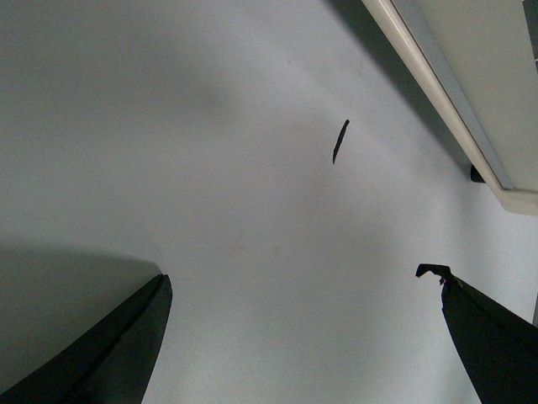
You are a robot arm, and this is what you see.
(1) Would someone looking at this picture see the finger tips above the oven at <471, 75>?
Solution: no
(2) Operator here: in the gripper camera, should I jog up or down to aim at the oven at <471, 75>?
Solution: up
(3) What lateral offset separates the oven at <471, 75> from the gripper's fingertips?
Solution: 7.9 cm right
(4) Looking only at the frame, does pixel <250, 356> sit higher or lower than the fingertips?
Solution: lower
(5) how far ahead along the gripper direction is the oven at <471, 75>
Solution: 7.6 cm
